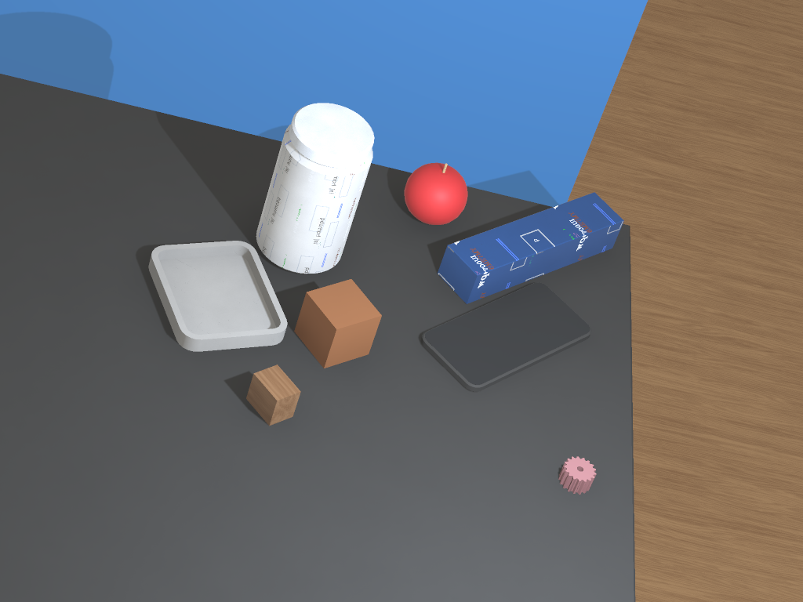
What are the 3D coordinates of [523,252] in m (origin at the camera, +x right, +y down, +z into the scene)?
(0.113, -0.045, 2.136)

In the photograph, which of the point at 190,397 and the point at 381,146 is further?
the point at 381,146

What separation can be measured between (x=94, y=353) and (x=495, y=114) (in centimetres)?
79.4

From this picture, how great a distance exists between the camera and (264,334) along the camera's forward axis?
6.576 feet

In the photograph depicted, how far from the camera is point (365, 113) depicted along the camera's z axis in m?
2.62

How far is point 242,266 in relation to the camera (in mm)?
2078

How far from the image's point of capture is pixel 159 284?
6.641ft

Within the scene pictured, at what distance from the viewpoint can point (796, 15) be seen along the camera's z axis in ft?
14.27

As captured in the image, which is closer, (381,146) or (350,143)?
(350,143)

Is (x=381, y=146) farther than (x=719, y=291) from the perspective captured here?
No

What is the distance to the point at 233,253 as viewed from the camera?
2085 mm

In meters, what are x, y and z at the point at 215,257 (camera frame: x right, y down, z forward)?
(-0.168, -0.039, 2.077)

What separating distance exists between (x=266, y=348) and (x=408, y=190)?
246 millimetres

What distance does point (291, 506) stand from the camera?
188.8cm

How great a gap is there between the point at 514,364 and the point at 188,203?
33.8 cm

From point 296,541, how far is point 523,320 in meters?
0.36

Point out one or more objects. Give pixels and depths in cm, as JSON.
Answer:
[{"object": "tray", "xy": [217, 295], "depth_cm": 204.2}, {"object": "jar", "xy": [315, 188], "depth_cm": 201.9}]

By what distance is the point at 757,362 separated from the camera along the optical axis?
11.793 ft
